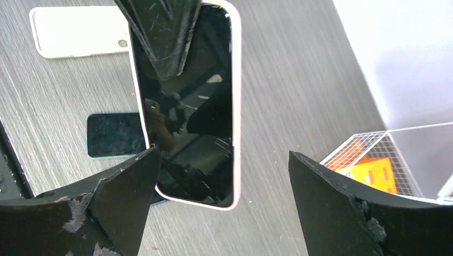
Would a 10 mm advance of the TCP along its approach vector fall short of the phone at pixel (192, 128)?
Yes
Can you confirm the jaws are lined up with the phone at pixel (192, 128) to within 10 mm?
No
